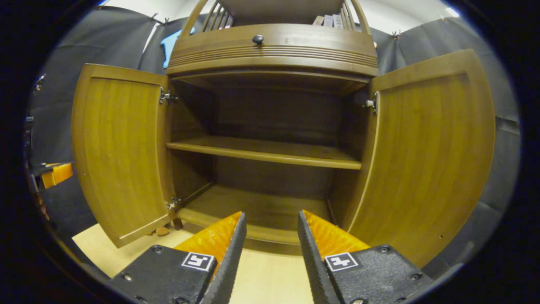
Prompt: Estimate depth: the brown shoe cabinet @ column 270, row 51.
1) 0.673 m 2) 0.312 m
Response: 2)

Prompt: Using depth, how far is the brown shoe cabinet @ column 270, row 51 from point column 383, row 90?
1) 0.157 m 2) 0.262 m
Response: 2)

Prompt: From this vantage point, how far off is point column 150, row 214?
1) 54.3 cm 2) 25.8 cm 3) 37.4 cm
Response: 3)

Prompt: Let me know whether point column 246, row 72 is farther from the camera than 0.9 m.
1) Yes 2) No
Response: 2)

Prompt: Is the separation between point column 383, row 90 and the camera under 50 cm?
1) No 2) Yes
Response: 2)

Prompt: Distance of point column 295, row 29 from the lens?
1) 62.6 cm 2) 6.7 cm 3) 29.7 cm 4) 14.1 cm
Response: 3)

